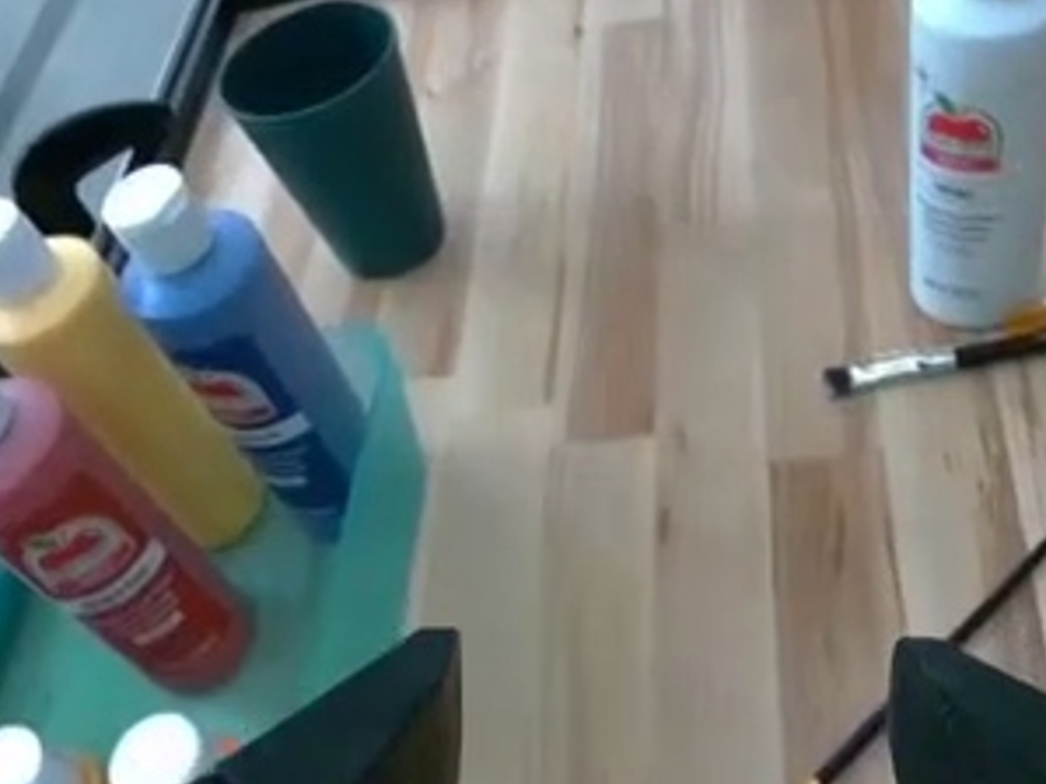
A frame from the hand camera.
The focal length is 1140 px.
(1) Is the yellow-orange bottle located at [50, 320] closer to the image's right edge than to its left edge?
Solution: no
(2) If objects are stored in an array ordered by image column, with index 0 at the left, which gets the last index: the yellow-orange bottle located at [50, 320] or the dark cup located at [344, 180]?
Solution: the dark cup
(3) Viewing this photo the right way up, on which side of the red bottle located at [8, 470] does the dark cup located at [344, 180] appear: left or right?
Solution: right
